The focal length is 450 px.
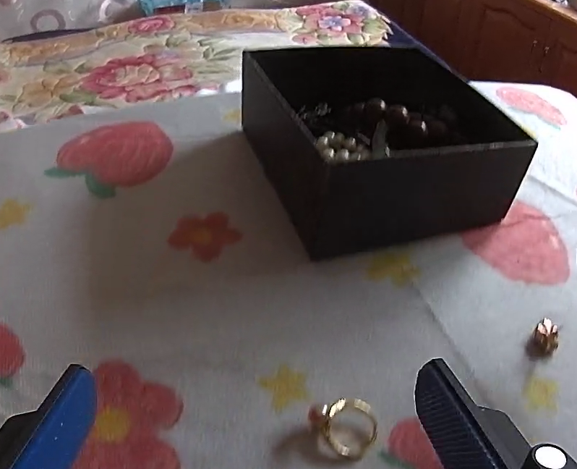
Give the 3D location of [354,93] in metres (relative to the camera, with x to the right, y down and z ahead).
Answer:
(0.046, -0.096, 0.291)

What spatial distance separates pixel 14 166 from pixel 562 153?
16.44 inches

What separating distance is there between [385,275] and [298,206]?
52mm

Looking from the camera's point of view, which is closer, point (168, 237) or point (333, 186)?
point (333, 186)

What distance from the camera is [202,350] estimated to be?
6.71 inches

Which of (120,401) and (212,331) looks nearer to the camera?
(120,401)

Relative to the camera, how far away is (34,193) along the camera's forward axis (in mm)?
231

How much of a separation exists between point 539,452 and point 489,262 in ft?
0.548

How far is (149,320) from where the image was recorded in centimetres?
17.9

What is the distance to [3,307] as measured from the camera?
0.173 meters

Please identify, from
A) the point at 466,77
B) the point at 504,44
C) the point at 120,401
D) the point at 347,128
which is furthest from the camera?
the point at 466,77

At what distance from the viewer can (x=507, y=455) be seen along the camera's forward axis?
0.226 feet

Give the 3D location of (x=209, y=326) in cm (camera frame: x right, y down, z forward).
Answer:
(-3.3, 3.8, 18.0)

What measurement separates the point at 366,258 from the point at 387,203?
32 millimetres

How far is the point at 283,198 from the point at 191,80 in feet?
2.719

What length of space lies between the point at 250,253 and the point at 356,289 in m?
0.053

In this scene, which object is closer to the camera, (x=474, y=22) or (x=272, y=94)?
(x=272, y=94)

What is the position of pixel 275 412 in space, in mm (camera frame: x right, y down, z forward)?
(-4, 65, 155)

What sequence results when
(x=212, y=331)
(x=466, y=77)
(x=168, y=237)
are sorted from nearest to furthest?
(x=212, y=331) < (x=168, y=237) < (x=466, y=77)

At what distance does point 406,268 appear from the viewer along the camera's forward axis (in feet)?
0.698

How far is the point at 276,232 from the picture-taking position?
0.223m

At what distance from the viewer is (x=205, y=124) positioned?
0.295m

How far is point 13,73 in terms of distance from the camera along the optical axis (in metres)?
0.965
